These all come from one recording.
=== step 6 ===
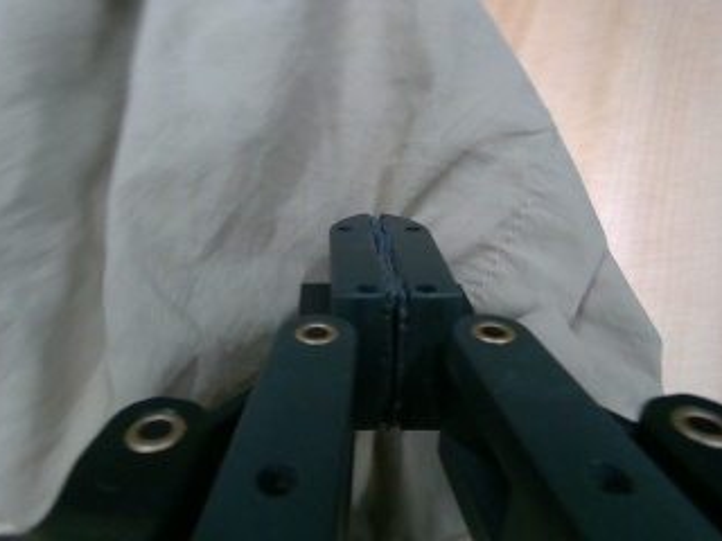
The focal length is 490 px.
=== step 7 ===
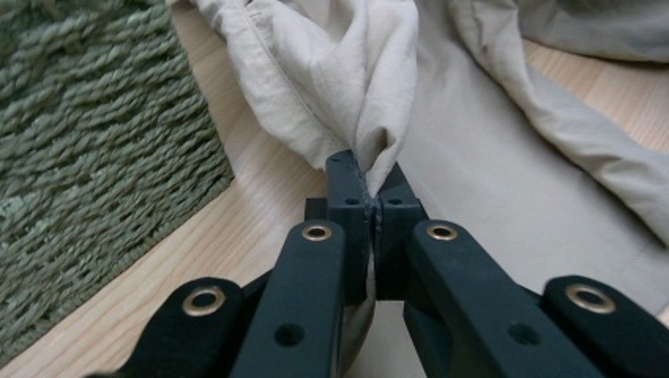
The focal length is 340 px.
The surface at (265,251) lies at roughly 6.8 inches from the camera.
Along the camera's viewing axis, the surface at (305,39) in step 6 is 5.4 inches out.
